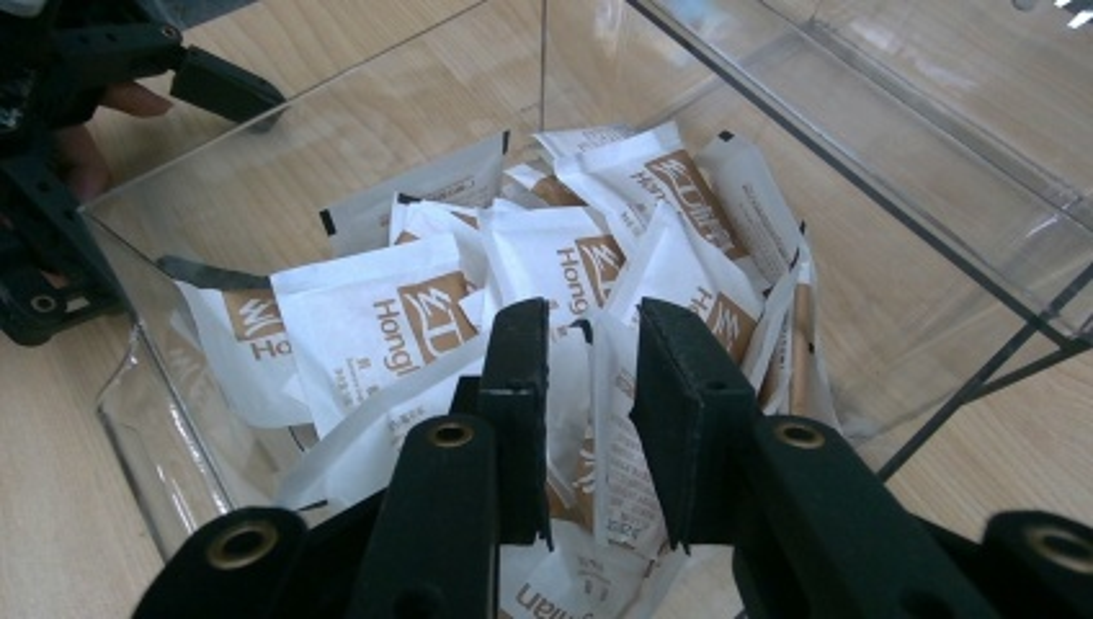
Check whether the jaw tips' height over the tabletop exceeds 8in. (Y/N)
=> N
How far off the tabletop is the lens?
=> It's 7.8in up.
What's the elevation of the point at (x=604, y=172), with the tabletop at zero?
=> Its height is 2.2in.
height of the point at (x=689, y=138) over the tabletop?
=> It's 2.1in up.
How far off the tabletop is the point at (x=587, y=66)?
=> Its height is 2.9in.
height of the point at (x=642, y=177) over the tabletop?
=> Its height is 2.1in.
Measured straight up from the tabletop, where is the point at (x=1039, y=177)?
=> It's 0.0in up.
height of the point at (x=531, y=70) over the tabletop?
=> Its height is 2.6in.
